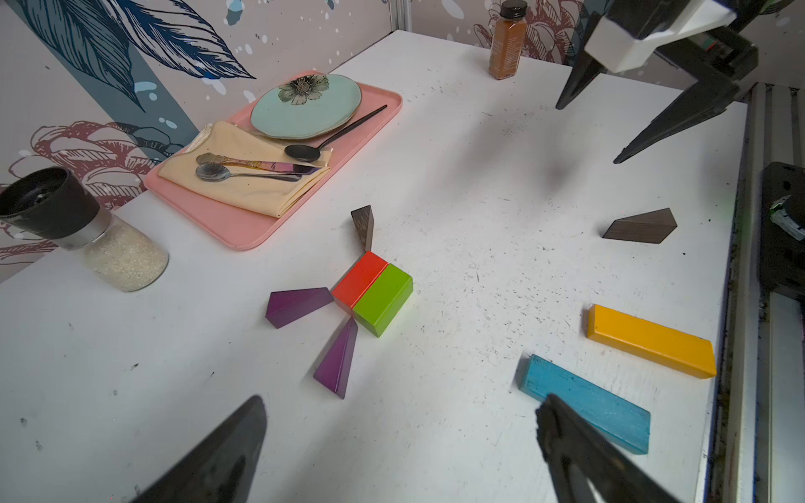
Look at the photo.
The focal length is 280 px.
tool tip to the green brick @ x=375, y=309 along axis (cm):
15.3
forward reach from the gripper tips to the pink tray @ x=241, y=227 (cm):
28.7
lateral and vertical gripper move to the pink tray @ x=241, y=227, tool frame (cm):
21.3 left and 6.3 down
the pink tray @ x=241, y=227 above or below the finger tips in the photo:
above
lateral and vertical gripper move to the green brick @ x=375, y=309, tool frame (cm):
2.4 left and 8.5 down
